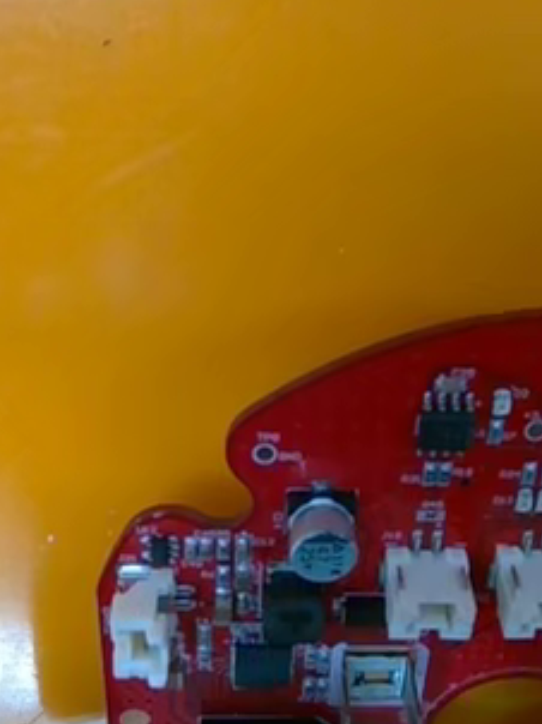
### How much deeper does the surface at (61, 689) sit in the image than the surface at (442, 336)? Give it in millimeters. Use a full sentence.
Taking the surface at (442, 336) as the reference, the surface at (61, 689) is farther away by 31 millimetres.

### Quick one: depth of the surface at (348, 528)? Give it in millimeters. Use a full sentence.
The range from the camera to the surface at (348, 528) is 89 millimetres.

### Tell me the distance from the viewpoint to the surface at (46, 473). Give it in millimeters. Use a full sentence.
In this image, the depth of the surface at (46, 473) is roughly 102 millimetres.

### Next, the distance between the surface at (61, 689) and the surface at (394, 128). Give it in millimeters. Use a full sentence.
The actual distance between the surface at (61, 689) and the surface at (394, 128) is close to 75 millimetres.

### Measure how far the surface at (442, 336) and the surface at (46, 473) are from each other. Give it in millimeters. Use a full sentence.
The surface at (46, 473) lies at a distance from the surface at (442, 336) of about 46 millimetres.

